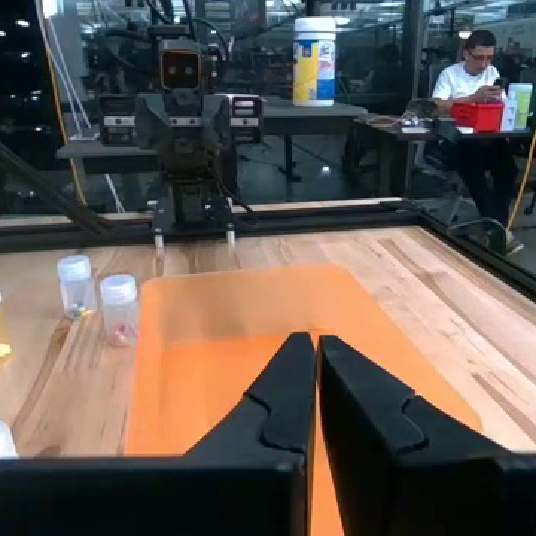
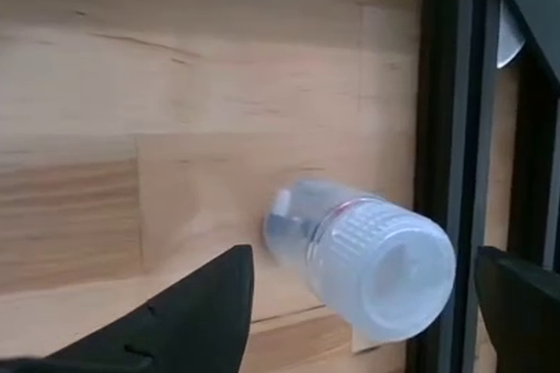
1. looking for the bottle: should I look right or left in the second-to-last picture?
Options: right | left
left
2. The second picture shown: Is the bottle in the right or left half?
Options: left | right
right
